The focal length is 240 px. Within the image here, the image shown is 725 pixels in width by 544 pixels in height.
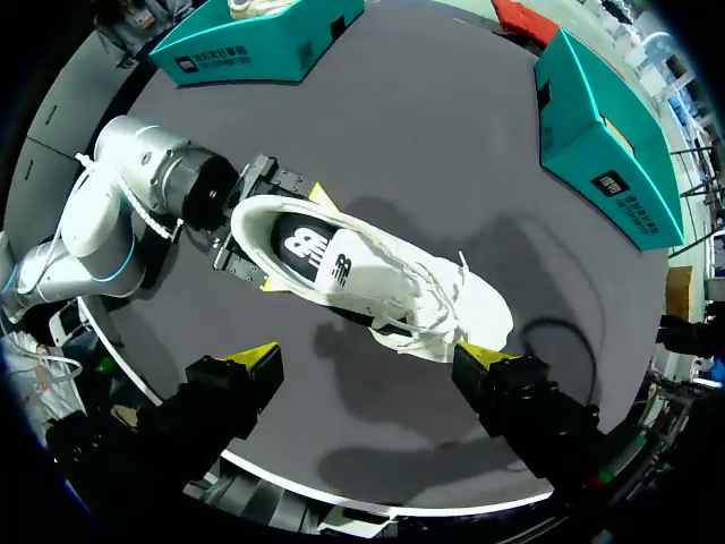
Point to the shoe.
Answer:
(363, 278)

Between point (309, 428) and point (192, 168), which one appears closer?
point (192, 168)

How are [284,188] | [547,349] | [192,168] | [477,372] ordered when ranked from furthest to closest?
[547,349] > [284,188] > [192,168] > [477,372]

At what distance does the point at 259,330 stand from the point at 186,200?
18.2cm

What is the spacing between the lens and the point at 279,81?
30.0 cm

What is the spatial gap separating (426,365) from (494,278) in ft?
0.444

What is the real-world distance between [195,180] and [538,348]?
0.440 m

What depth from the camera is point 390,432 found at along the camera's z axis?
0.848 feet

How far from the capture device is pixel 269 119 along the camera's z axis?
29.4cm

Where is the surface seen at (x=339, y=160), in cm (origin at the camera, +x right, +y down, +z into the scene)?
(-3.6, -12.7, 28.4)

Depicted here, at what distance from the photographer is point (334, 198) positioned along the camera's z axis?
281 mm

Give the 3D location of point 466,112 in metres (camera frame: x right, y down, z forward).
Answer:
(0.145, -0.219, 0.285)

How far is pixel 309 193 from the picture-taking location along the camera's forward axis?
9.36 inches

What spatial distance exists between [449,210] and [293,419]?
341 millimetres

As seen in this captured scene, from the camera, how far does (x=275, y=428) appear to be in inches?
10.36

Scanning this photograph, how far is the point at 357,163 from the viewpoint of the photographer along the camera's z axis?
283 millimetres

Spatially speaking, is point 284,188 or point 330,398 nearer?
point 284,188

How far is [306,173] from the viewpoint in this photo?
28.4cm
